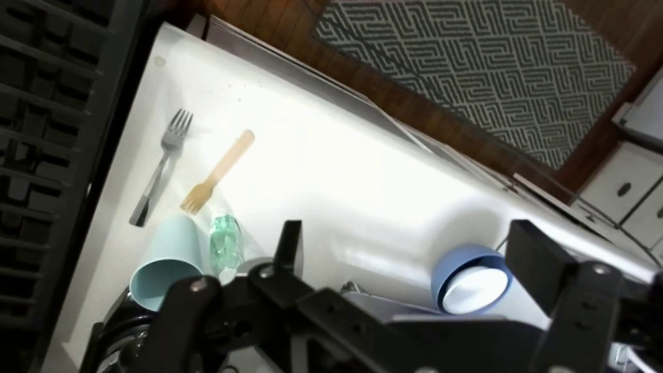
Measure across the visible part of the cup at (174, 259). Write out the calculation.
Real span ≈ 13.2 cm
Opposite edges: (149, 309), (194, 222)
Span in the image = sqrt((194 - 149)^2 + (309 - 222)^2) = 98 px
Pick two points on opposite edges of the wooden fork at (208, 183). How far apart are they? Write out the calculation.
Real span ≈ 15.6 cm
Opposite edges: (185, 211), (253, 133)
Span in the image = sqrt((253 - 185)^2 + (211 - 133)^2) = 103 px
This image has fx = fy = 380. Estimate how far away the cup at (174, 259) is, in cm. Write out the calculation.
Depth = focal length * real span / span in the image = 380 * 13.2 / 98 = 51.2 cm
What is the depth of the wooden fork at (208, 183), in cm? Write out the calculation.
Depth = focal length * real span / span in the image = 380 * 15.6 / 103 = 57.6 cm
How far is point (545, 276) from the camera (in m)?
0.132
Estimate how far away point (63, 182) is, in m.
0.478
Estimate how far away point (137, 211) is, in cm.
54.8
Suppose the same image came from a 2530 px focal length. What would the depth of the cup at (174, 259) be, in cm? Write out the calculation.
Depth = focal length * real span / span in the image = 2530 * 13.2 / 98 = 340.8 cm
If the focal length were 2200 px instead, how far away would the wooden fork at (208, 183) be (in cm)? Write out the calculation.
Depth = focal length * real span / span in the image = 2200 * 15.6 / 103 = 333.2 cm
